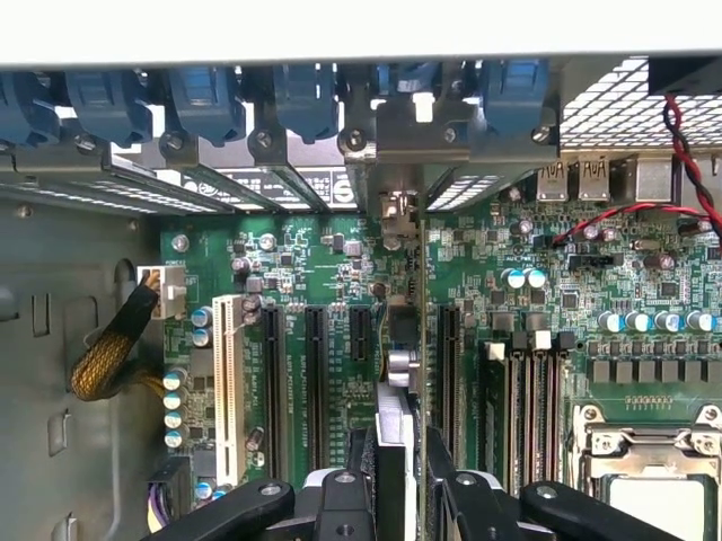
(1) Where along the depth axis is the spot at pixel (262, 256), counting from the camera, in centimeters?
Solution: 21.1 cm
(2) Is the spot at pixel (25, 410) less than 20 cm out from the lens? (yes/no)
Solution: yes
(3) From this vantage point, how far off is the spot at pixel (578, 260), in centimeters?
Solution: 20.4 cm
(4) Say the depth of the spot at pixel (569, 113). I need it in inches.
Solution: 5.1 in
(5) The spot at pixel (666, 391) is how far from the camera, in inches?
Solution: 8.1 in
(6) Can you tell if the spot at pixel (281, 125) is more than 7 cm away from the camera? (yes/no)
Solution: yes
